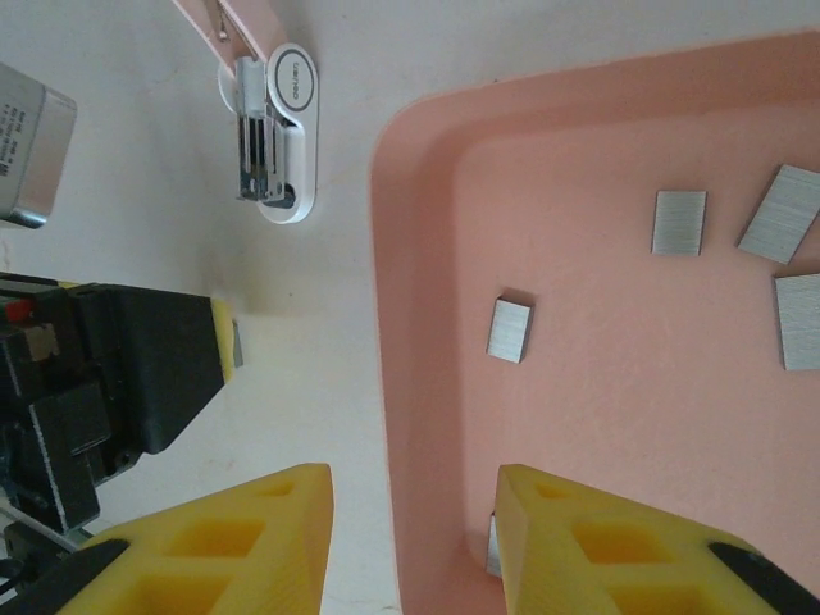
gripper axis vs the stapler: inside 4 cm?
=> No.
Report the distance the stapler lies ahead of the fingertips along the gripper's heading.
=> 12.6 cm.
